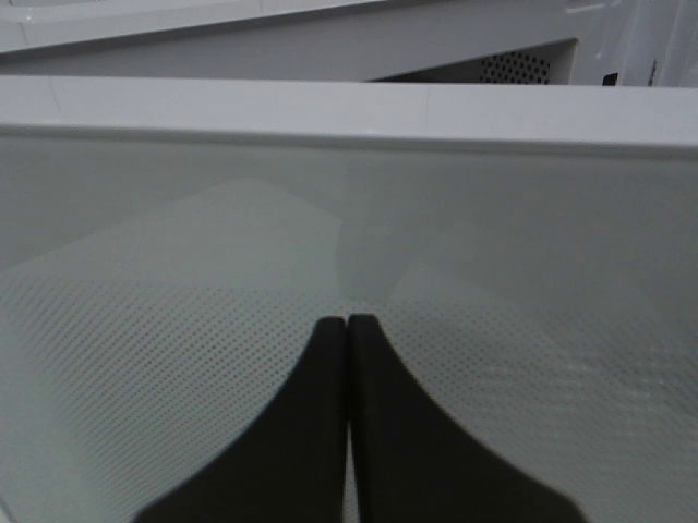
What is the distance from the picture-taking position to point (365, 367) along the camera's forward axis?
0.094 metres

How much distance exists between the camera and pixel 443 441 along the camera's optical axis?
7.2 centimetres

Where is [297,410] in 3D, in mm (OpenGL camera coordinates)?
(-8, -26, -82)

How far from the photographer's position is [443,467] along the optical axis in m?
0.065

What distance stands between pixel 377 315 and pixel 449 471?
67mm

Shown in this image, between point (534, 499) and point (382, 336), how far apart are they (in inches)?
2.02

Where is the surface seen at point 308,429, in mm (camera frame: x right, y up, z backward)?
(-5, -27, -76)

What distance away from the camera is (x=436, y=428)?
76 millimetres

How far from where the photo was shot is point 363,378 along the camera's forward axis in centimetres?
9.1

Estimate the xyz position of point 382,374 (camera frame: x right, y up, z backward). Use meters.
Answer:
(0.006, -0.023, -0.091)

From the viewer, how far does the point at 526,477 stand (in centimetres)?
6.2

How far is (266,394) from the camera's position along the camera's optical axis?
0.145 m

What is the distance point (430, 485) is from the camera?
61 millimetres

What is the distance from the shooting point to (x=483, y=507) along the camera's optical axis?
56 millimetres
